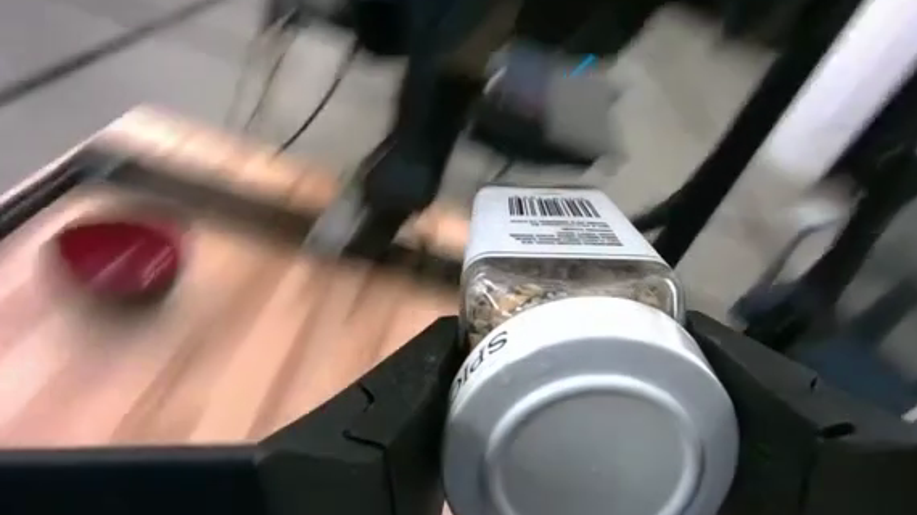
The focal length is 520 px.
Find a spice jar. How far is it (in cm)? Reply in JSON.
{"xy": [591, 438], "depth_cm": 7.4}
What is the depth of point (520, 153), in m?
1.117
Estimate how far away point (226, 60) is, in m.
2.655
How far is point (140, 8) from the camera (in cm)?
273.3
